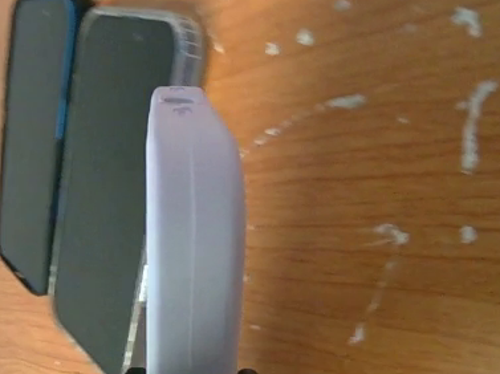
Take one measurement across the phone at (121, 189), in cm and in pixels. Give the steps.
Actual span: about 14.7 cm
Opposite edges: (98, 366), (146, 11)
Apparent span = sqrt((146 - 98)^2 + (366 - 11)^2) = 358 px
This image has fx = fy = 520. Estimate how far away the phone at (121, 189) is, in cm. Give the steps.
Distance from the camera = focal length * actual span / apparent span = 520 * 14.7 / 358 = 21.4 cm
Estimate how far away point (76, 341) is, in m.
0.241
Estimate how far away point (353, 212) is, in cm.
14.0
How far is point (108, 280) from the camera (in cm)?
21.7
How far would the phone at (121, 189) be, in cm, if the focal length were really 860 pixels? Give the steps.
Distance from the camera = focal length * actual span / apparent span = 860 * 14.7 / 358 = 35.3 cm
